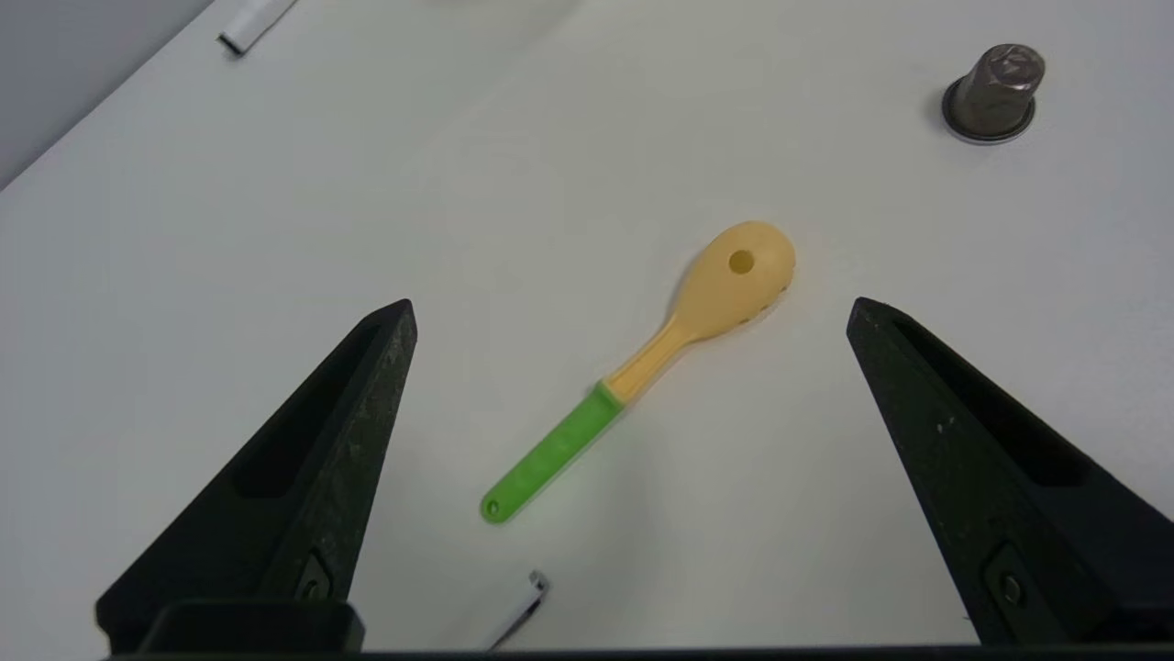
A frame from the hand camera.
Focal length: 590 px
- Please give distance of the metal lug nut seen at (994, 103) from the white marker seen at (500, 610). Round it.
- about 29 centimeters
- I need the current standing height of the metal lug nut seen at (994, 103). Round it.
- about 3 centimeters
